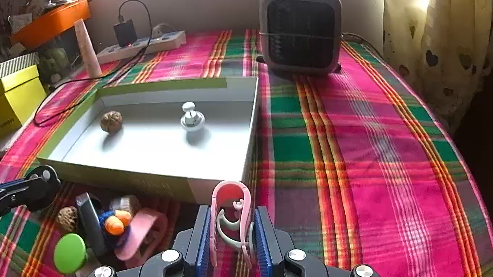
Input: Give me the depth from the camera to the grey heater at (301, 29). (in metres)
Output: About 0.256 m.
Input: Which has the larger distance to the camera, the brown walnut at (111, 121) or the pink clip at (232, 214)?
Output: The brown walnut.
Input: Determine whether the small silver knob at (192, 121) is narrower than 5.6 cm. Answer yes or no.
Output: Yes.
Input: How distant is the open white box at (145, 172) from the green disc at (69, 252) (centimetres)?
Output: About 8.6 cm.
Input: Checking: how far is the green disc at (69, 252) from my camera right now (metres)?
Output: About 0.119 m.
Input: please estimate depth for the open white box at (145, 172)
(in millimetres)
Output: About 154 mm.
